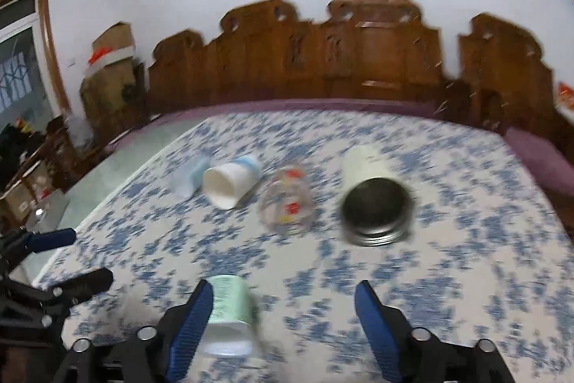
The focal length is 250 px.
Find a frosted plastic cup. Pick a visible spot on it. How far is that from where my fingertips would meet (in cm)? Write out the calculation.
Where the fingertips would meet: pixel (286, 290), depth ≈ 12.9 cm
Frosted plastic cup: pixel (226, 183), depth ≈ 34.9 cm
Ahead = object depth − fingertip depth = 34.9 − 12.9 = 22.0 cm
Right of the fingertips ≈ -8.5 cm
Down from the fingertips ≈ -9.5 cm
Total distance = √(ahead² + right² + down²) = √(22.0² + (-8.5)² + (-9.5)²) = 25.4 cm
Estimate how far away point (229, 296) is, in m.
0.200
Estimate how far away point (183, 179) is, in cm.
40.4
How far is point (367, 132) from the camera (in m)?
0.532
